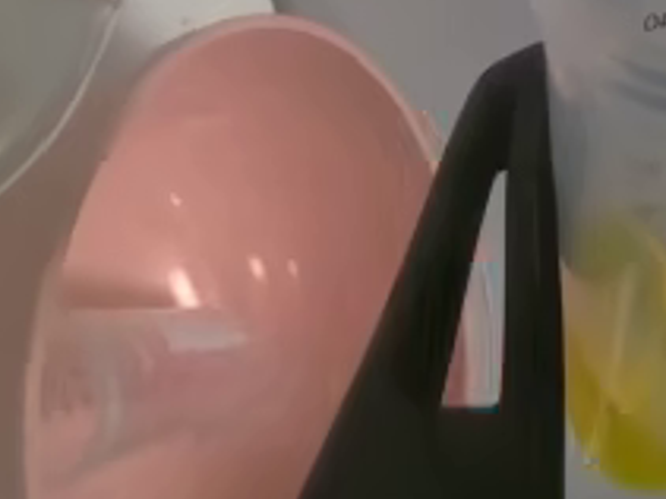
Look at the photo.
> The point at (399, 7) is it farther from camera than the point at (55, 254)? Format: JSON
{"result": true}
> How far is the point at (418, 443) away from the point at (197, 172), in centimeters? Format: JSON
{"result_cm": 18.8}
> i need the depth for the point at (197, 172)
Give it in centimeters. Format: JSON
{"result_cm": 26.2}
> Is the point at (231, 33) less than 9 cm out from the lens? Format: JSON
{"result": false}
